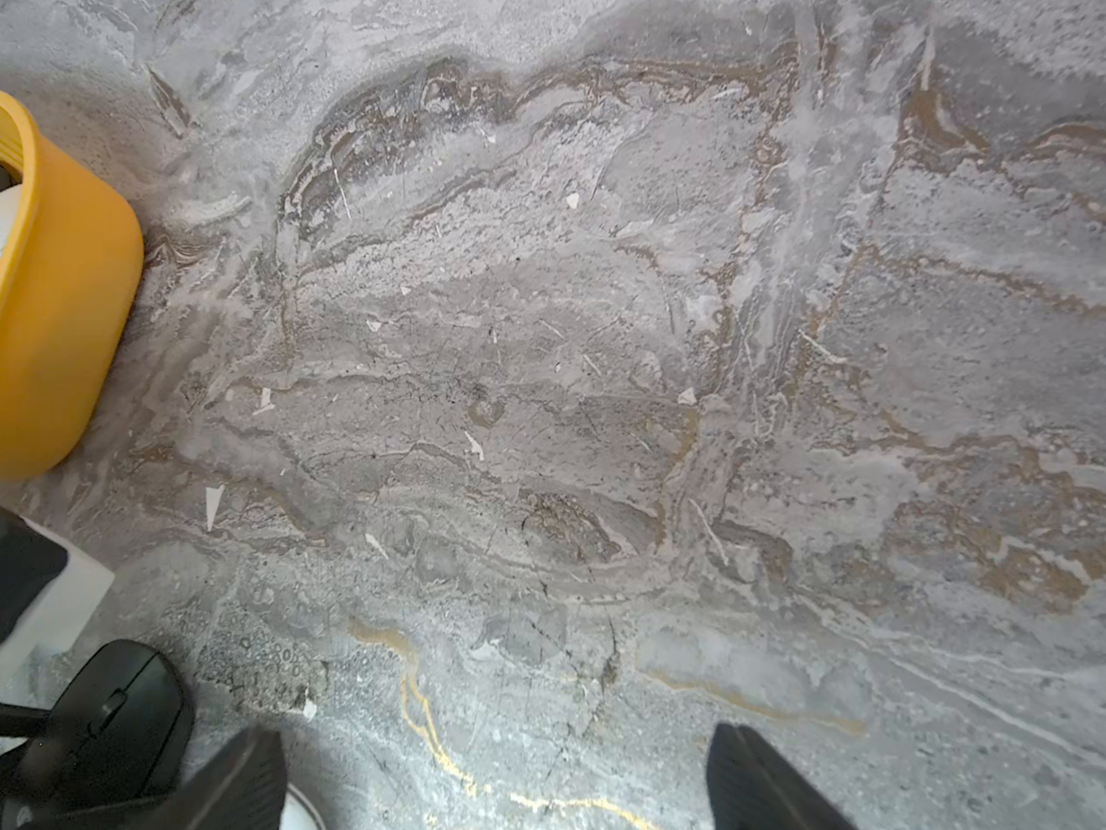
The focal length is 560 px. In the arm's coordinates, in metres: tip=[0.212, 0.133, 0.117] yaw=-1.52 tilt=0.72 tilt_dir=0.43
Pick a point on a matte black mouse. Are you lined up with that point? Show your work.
Matte black mouse: at (109, 751)
Where the gripper would land, going straight down: (599, 653)
Gap right in the picture ~ -0.185 m
Gap up in the picture ~ -0.040 m
Picture right, in the arm's axes = (cos(yaw), sin(yaw)) = (cos(-1.52), sin(-1.52)) = (0.051, -0.999)
Picture up, in the arm's axes = (-sin(yaw), cos(yaw)) = (0.999, 0.051)
Move = gap right * picture right + gap up * picture up = -0.185 * (0.051, -0.999) + (-0.040) * (0.999, 0.051) = (-0.049, 0.183) m
New position = tip + move = (0.212, 0.133) + (-0.049, 0.183) = (0.163, 0.316) m
Distance to move = sqrt((-0.049)**2 + 0.183**2) = 0.189 m
Lined up (within 0.02 m)? 0.189 >= 0.02, so no
